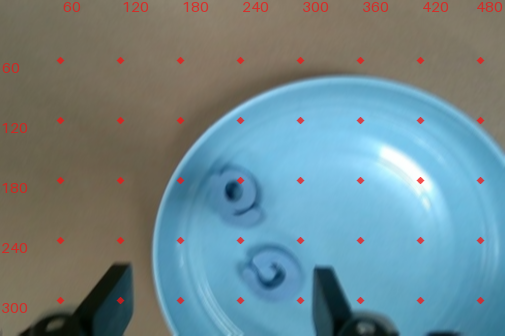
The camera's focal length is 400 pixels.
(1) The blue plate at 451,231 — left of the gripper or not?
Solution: No
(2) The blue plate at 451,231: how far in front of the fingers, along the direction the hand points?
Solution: Something like 5.8 centimeters.
